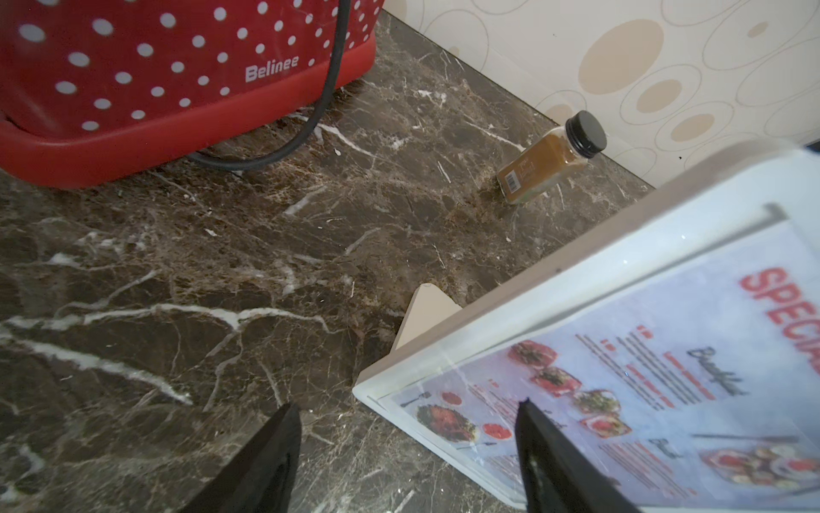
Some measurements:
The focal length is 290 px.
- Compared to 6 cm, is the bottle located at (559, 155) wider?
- Nope.
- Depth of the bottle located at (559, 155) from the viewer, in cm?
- It's 28.8 cm away.
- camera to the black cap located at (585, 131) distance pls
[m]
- Maybe 0.269 m.
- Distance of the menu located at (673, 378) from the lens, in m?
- The menu located at (673, 378) sits about 0.094 m away.
